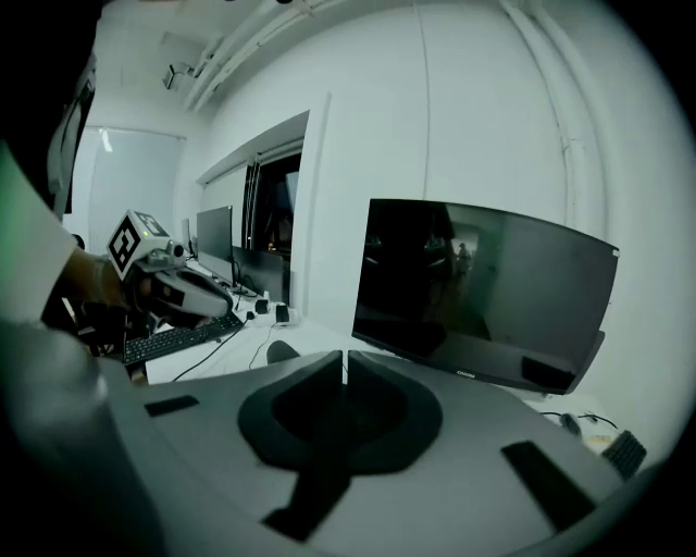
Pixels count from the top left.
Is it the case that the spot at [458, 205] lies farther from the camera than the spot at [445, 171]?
No.
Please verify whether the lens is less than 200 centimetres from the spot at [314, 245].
Yes.
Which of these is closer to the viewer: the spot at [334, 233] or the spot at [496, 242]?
The spot at [496, 242].
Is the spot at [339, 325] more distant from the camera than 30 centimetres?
Yes.
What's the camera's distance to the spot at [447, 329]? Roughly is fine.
32 centimetres.
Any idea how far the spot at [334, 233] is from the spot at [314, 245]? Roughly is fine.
12 centimetres.
